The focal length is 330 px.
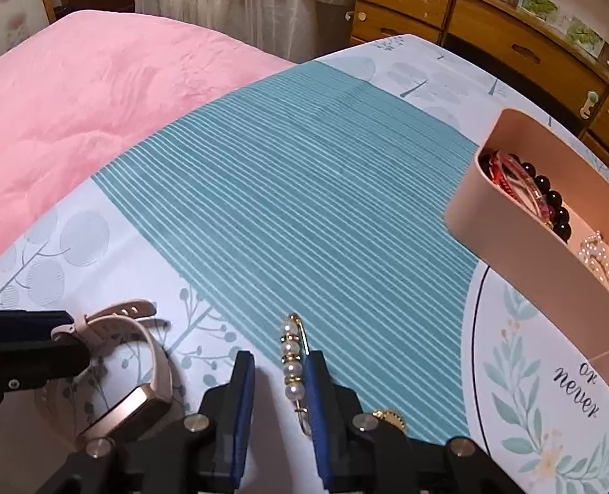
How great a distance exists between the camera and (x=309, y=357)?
113 millimetres

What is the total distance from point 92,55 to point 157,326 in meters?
0.851

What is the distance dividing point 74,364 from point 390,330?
0.468 feet

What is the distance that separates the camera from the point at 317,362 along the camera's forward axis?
108 mm

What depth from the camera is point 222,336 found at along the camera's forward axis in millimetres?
134

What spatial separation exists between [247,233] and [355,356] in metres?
0.081

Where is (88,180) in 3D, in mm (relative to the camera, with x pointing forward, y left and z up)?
(182, 146, 49)

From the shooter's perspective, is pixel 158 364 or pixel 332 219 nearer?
pixel 158 364

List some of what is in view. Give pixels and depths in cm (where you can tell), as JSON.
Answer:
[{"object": "pearl pin", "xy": [292, 362], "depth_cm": 12.6}, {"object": "pink tray", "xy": [558, 276]}]

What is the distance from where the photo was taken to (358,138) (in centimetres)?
21.5

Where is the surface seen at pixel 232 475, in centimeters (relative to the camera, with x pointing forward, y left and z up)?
(6.0, 1.6, -5.3)

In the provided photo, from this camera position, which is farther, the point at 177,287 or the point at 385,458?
the point at 177,287

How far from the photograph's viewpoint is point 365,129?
222mm

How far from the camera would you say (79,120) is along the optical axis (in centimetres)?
43.0

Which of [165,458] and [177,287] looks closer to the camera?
[165,458]

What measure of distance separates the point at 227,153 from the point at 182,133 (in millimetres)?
44

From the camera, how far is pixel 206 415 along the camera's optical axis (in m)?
0.078

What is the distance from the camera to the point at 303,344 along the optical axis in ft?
0.437
